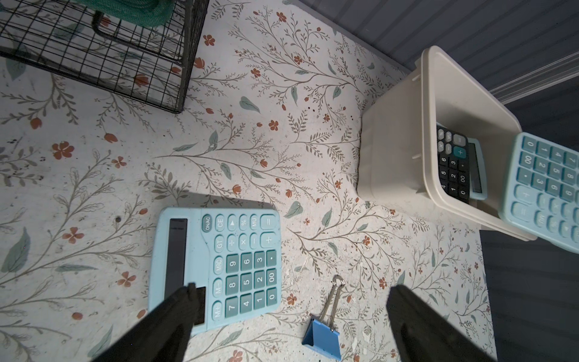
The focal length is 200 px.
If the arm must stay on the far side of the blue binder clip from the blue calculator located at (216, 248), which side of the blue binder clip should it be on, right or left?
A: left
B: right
B
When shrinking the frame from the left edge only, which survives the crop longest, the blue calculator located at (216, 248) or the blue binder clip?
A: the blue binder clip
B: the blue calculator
A
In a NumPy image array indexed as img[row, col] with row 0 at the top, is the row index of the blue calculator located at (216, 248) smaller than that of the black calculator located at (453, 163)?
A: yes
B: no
B
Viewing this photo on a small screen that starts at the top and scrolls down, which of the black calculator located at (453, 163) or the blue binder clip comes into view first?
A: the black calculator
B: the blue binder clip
A
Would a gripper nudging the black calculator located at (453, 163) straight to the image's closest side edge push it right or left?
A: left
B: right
B
